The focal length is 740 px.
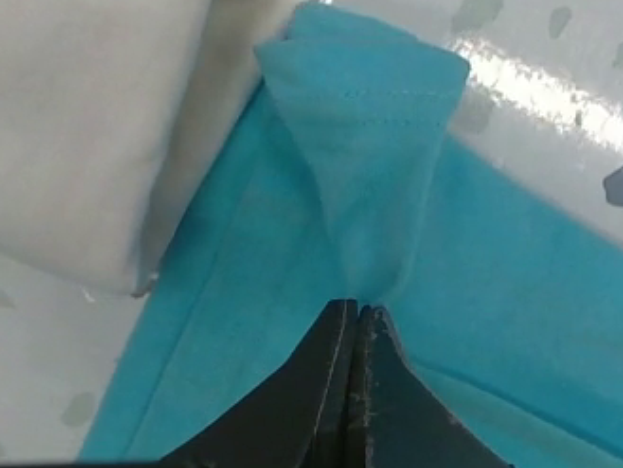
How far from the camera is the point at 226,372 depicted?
0.666 feet

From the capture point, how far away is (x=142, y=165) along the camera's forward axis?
0.525ft

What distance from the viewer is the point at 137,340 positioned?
206mm

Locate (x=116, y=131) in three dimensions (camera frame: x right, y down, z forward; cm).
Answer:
(-4.0, -2.1, 15.7)

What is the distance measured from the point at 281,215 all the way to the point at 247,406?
0.104 meters

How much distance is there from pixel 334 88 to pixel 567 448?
0.384 ft

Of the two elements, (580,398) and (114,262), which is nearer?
(114,262)

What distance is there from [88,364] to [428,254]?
9.7 cm

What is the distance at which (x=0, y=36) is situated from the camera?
0.500 ft

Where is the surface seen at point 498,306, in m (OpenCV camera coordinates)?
(0.050, 0.019, 0.194)

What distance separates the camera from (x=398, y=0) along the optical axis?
185mm

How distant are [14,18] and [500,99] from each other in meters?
0.114

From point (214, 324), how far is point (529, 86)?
0.104 meters

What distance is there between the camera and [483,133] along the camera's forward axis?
0.189 meters

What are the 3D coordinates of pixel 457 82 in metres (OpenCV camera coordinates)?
(0.037, -0.038, 0.183)

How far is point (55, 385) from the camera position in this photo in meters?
0.211

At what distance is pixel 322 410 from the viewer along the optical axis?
3.61 inches

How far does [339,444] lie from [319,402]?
0.037 feet

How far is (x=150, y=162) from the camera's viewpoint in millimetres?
160

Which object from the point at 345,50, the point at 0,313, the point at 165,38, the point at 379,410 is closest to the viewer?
the point at 379,410

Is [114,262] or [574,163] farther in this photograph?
[574,163]

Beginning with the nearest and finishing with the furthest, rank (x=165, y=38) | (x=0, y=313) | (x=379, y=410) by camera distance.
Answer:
(x=379, y=410) < (x=165, y=38) < (x=0, y=313)

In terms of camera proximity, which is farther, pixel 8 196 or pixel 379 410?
pixel 8 196
